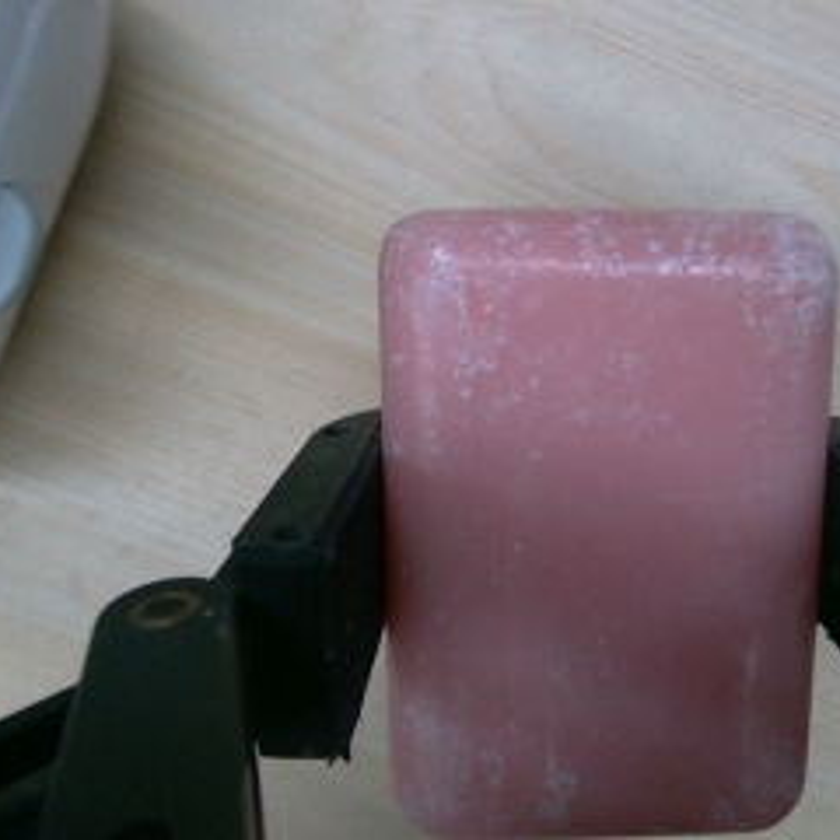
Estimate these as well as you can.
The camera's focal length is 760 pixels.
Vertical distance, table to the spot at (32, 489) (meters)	0.000
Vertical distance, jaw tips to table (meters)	0.050
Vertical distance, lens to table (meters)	0.162
